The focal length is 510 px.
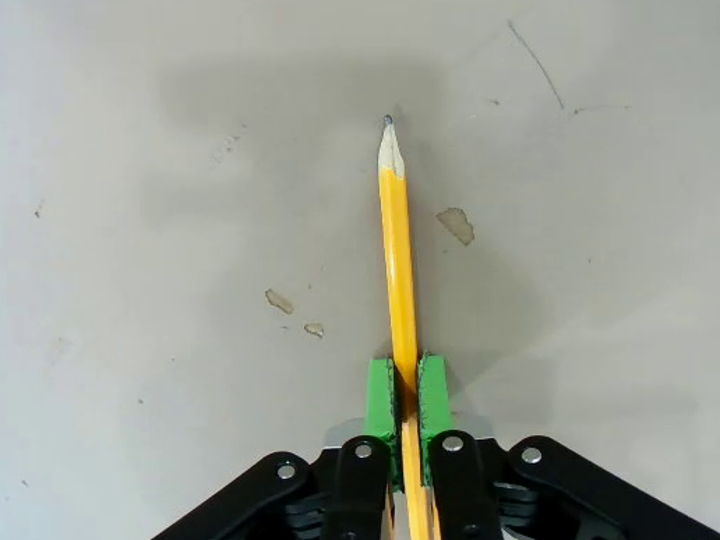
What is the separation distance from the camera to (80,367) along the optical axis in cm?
17.0

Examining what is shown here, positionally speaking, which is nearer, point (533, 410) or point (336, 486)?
point (336, 486)

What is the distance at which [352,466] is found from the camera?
102mm

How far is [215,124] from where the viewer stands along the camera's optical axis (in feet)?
0.446

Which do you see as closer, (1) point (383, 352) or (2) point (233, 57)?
(2) point (233, 57)

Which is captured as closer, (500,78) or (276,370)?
(500,78)

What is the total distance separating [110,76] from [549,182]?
133mm

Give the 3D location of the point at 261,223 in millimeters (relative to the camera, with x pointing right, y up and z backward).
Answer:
(-29, 13, -145)

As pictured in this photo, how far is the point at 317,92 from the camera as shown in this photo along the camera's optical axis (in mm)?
131

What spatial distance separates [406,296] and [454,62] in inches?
2.65

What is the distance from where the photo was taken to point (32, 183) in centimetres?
14.6

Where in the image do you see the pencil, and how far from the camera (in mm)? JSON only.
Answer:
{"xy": [399, 263], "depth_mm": 142}

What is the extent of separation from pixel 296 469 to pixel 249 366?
64 mm

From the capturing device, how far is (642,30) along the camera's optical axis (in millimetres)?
116

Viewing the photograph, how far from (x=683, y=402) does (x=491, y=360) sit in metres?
0.081

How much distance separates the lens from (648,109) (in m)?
0.125

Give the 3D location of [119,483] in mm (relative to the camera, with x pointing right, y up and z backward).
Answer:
(-106, -94, -191)

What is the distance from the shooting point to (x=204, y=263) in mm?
151
